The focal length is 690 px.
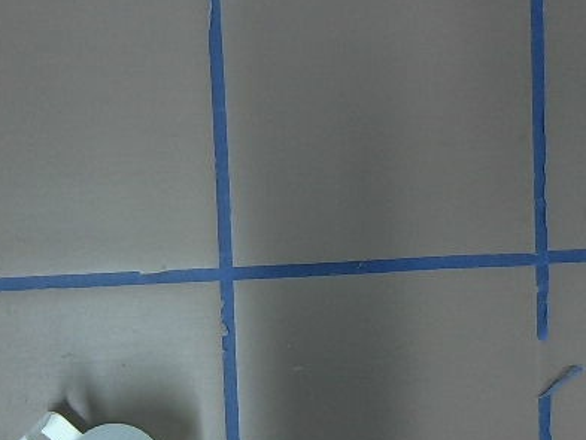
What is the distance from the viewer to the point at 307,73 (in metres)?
0.520

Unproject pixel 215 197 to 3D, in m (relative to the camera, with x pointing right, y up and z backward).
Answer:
(-0.058, 0.017, -0.516)

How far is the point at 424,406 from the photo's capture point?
52.8 centimetres

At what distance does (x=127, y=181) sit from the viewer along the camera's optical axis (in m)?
0.511

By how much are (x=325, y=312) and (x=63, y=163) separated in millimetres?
224

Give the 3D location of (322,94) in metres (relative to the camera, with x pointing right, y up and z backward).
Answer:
(0.022, 0.093, -0.521)

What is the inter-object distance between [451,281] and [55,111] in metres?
0.321

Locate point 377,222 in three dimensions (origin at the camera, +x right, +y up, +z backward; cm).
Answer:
(6.4, -0.2, -52.5)

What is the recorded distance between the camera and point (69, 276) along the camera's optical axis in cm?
50.8

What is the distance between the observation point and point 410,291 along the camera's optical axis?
20.74 inches

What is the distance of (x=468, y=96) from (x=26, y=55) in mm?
329

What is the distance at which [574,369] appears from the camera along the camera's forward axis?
1.758 feet

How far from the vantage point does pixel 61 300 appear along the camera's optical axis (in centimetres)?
50.7

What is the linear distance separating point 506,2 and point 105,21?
299 mm

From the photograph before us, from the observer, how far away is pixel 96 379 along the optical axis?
1.672 feet

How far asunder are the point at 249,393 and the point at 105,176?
0.638 feet

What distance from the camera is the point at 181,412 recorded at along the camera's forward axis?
0.514 metres

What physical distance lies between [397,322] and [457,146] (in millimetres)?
141
